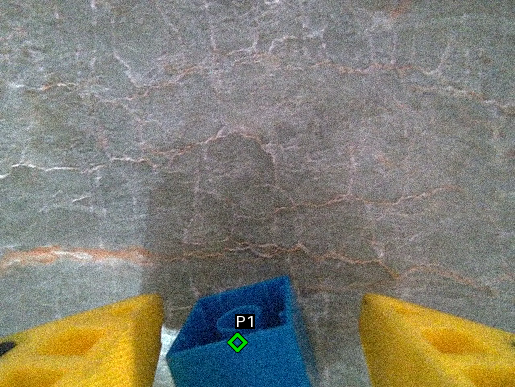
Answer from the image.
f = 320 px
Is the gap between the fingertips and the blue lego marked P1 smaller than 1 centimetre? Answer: nope
